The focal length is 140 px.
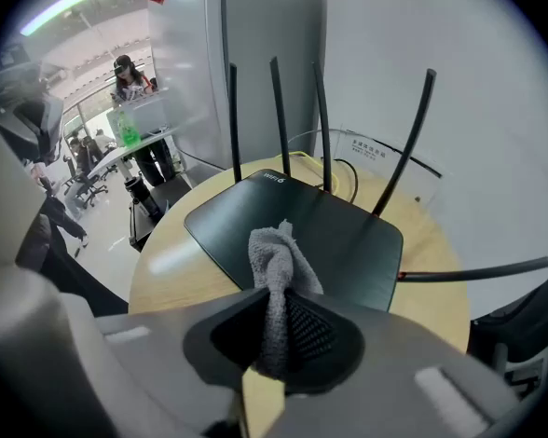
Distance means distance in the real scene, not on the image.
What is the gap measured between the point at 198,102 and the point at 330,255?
1.514ft

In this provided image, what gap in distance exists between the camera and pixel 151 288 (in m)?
0.142

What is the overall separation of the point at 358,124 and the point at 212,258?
0.460 meters

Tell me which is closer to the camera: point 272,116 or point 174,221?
point 174,221

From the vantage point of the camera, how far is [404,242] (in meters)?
0.179

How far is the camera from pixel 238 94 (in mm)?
292

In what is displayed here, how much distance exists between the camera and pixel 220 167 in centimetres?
42.1

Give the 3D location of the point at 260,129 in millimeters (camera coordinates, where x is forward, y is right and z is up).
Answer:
(414, -44, 292)

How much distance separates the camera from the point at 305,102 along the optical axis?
507 mm

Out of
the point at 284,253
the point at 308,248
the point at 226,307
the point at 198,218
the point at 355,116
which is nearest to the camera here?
the point at 226,307

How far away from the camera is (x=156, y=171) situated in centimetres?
139.2

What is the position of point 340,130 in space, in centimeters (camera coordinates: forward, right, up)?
(36.4, 20.1, 27.0)

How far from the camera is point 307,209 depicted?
17.1 centimetres

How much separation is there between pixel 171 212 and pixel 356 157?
488 mm

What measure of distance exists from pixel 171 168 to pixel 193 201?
69.13 inches

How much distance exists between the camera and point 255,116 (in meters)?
0.373

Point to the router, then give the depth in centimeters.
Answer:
(343, 239), 13.9 centimeters

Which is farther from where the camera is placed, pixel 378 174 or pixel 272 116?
pixel 272 116
